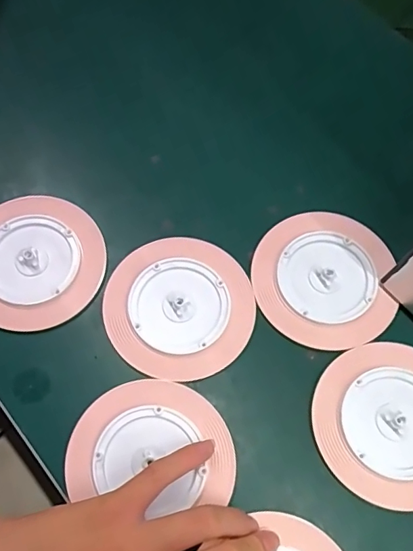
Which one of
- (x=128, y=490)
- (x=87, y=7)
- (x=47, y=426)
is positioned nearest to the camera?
(x=128, y=490)

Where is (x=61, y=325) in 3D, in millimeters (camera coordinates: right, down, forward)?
(-99, 34, 324)

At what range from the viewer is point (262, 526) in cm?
27.8

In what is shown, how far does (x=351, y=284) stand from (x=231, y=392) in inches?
4.49

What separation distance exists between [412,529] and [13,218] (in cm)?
33.3

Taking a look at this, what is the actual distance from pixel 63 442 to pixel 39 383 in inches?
1.64

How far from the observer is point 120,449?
11.47 inches

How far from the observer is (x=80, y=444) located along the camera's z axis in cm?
29.1

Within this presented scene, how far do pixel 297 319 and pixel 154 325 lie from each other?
0.10 m

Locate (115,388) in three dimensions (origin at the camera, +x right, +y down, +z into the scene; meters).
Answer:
(-0.059, 0.073, 0.307)

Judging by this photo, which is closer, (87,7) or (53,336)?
(53,336)

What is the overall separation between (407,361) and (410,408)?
31 millimetres

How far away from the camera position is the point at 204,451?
0.28 meters

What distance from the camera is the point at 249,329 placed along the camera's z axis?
328 millimetres

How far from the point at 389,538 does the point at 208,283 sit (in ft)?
0.63

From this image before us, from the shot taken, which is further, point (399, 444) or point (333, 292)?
point (333, 292)

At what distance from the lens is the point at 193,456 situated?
27.8cm

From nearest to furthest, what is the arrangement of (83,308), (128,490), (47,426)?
(128,490) < (47,426) < (83,308)

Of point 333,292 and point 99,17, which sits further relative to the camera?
point 99,17

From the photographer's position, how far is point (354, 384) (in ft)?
1.04

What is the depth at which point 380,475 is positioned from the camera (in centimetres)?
29.5

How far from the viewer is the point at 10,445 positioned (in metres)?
0.49

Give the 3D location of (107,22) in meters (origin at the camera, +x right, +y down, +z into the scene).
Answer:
(-0.100, -0.250, 0.499)
